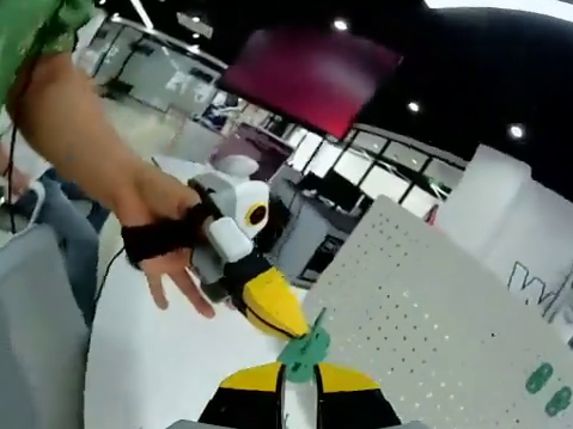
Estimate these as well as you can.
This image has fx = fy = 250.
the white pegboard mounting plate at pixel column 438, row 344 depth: 11.1 inches
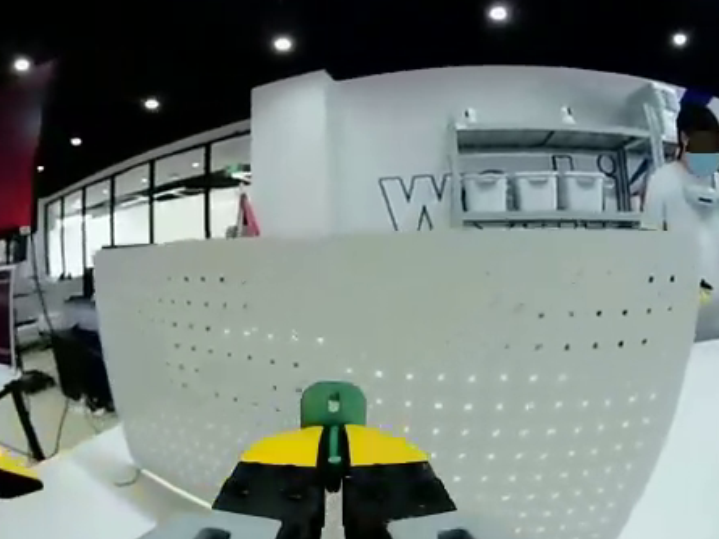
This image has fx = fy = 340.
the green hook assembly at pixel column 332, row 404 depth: 4.8 inches
